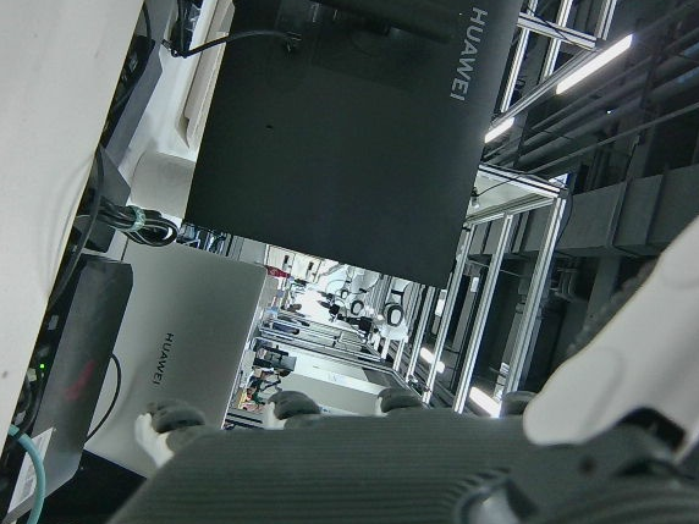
Measured in 3D, the distance from pixel (441, 503) to pixel (86, 44) is 0.383 m.
Seen from the camera, pixel (86, 44) lies at a depth of 0.371 m.
Of pixel (87, 271) and pixel (104, 347), the shallower in depth is pixel (87, 271).
Comparing pixel (142, 329) with pixel (99, 359), the object at greater depth is pixel (142, 329).
